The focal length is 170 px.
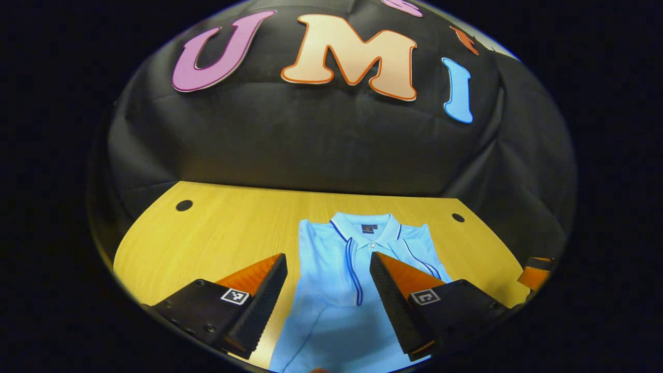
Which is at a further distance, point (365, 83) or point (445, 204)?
point (445, 204)

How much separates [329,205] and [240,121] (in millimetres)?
321

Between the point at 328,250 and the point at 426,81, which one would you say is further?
the point at 426,81

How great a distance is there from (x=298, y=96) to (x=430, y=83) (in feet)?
1.158

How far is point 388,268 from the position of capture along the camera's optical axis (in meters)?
0.109

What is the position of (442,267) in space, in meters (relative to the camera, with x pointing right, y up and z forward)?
(0.204, -0.164, 0.221)

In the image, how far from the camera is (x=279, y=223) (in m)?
0.321

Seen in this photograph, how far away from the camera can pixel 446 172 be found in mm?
463

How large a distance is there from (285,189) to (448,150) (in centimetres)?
51.7

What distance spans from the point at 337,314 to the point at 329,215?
24.5 centimetres

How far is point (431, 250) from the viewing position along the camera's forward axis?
10.28 inches

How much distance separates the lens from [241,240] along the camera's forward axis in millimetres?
260

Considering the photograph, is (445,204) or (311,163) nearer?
(311,163)

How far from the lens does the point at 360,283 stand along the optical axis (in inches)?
8.12

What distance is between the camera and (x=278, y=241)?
0.275 metres

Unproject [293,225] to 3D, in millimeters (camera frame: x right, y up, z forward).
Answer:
(-78, -84, 325)

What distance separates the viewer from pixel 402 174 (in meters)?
0.449
